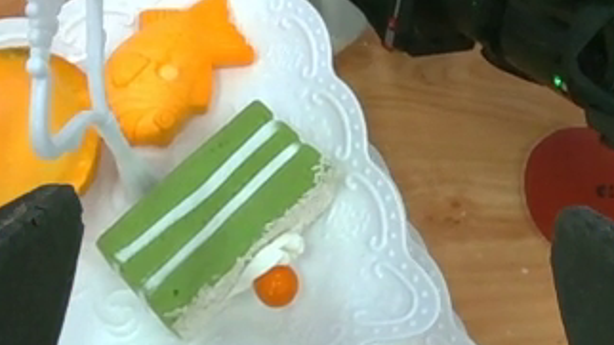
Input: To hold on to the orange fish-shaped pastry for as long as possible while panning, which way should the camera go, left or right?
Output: Left.
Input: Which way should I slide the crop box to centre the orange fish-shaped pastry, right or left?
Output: Left.
